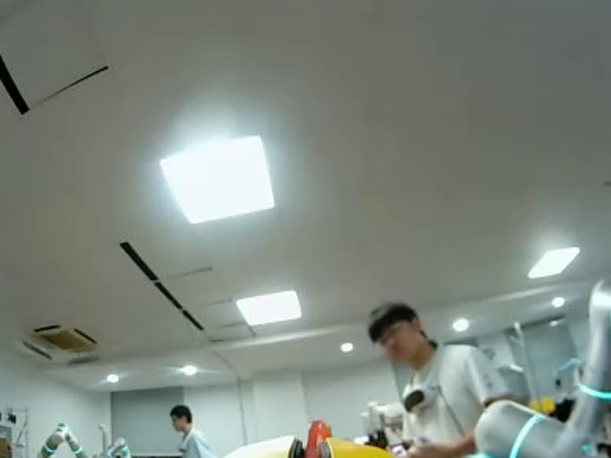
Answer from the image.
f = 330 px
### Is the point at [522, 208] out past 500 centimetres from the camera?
No

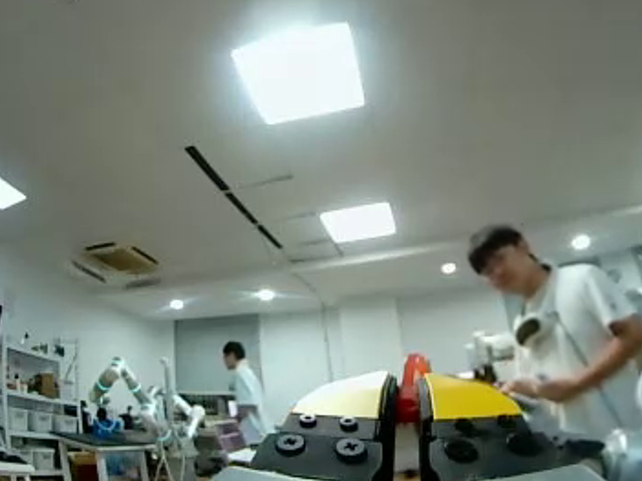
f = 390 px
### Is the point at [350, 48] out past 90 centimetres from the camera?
Yes

